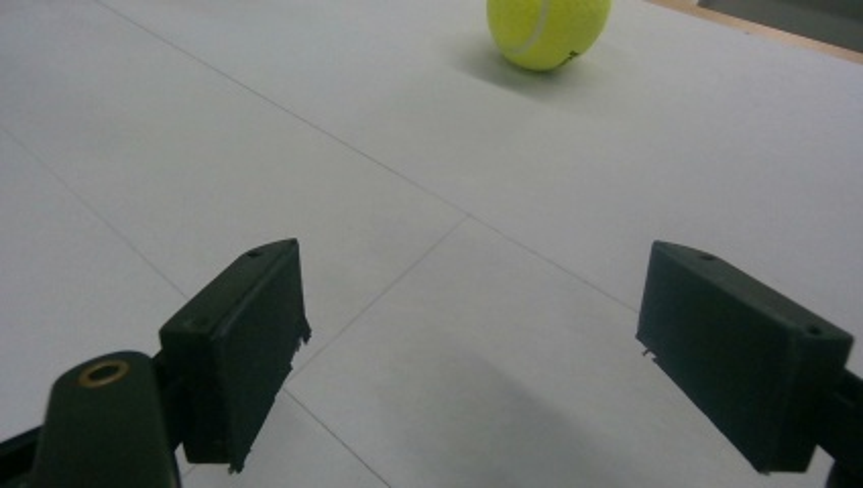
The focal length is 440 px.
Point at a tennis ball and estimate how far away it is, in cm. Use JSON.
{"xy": [546, 31], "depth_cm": 22.3}
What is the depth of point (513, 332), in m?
0.142
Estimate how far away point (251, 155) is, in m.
0.190
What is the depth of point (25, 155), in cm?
17.8
